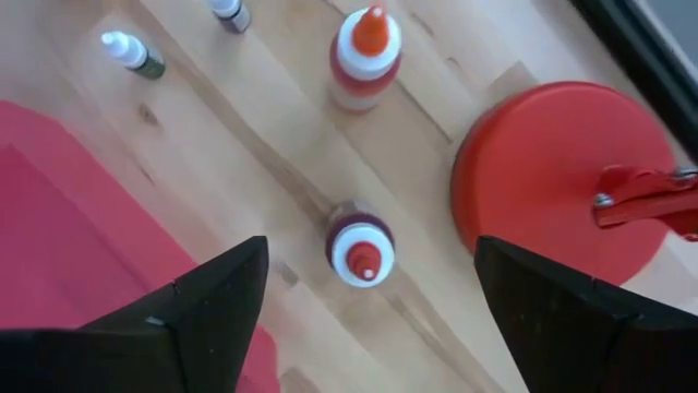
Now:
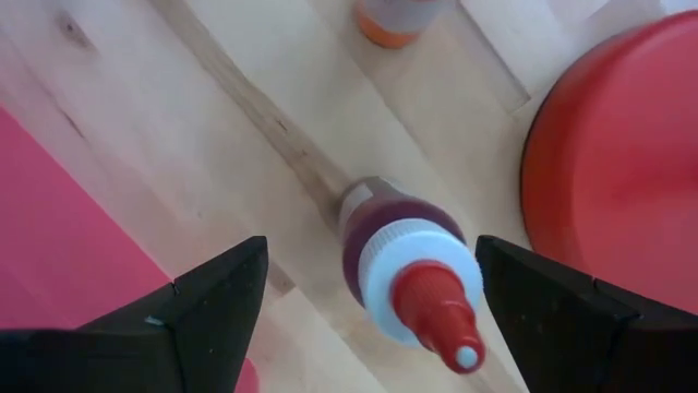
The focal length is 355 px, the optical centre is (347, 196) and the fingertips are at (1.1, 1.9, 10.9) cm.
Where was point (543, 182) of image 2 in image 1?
[463, 197]
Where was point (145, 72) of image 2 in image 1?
[194, 139]
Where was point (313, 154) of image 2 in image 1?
[309, 188]
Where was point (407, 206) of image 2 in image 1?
[361, 218]
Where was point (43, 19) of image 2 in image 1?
[130, 110]
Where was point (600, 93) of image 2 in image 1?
[492, 138]
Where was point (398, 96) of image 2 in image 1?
[364, 146]
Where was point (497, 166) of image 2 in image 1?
[434, 188]
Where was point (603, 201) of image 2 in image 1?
[503, 208]
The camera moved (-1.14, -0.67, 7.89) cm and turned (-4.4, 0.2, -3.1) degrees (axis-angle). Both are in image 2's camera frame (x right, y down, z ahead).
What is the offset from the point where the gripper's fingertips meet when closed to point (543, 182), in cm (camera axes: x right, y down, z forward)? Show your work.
In image 1: (463, 197)
Lens distortion: small
Without the rotation = (463, 197) rotated by (4.4, -0.2, 3.1) degrees = (462, 176)
Disparity in x = 462 − 543 = -81 px
Pixels from centre = 462 − 347 = 115 px
Depth = (focal length × move right − pixels from centre × move ahead) / disparity = (355 × (-1.14) − 115 × 7.89) / (-81) = (-404.7 − 907.35) / (-81) = -1312.05 / (-81) = 16.2 cm
Right of the camera = (x − centre x) × depth / focal length = (543 − 347) × 16.2 / 355 = 8.9 cm
Down from the camera = (y − centre y) × depth / focal length = (182 − 196) × 16.2 / 355 = -0.6 cm
Offset = (right, down, depth) − fingertips = (8.9, -0.6, 16.2) − (1.1, 1.9, 10.9) = (7.8, -2.5, 5.3) cm
Between the fingers? no
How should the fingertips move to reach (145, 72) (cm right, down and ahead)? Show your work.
In image 1: (194, 139)
Lens distortion: small
Without the rotation = (194, 139) rotated by (4.4, -0.2, 3.1) degrees = (194, 102)
Disparity in x = 194 − 145 = 49 px
Pixels from centre = 194 − 347 = -153 px
Depth = (focal length × move right − pixels from centre × move ahead) / disparity = (355 × (-1.14) − (-153) × 7.89) / 49 = (-404.7 − (-1207.17)) / 49 = 802.47 / 49 = 16.4 cm
Right of the camera = (x − centre x) × depth / focal length = (145 − 347) × 16.4 / 355 = -9.3 cm
Down from the camera = (y − centre y) × depth / focal length = (72 − 196) × 16.4 / 355 = -5.7 cm
Offset = (right, down, depth) − fingertips = (-9.3, -5.7, 16.4) − (1.1, 1.9, 10.9) = (-10.4, -7.6, 5.5) cm
Between the fingers? no
